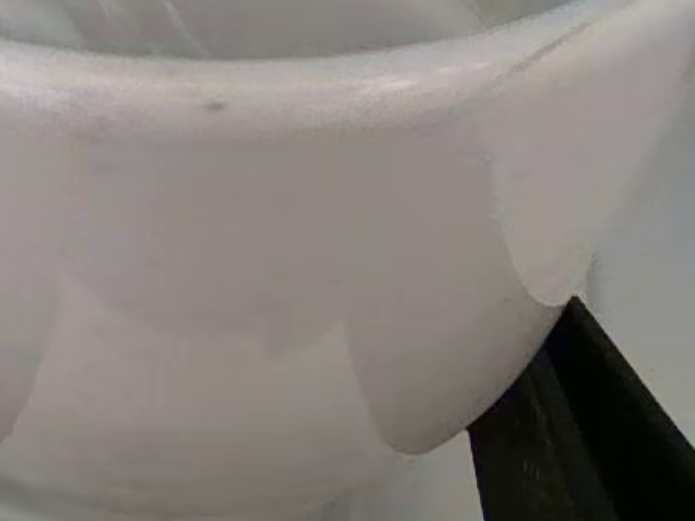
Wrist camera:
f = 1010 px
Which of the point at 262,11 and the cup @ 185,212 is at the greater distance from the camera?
The point at 262,11.

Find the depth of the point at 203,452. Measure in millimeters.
83 millimeters.

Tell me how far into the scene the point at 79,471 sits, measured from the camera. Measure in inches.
3.4 inches.

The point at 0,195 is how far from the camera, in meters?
0.060 meters.

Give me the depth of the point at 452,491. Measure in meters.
0.150 meters.

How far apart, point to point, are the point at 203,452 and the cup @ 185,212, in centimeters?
2.9 centimeters.

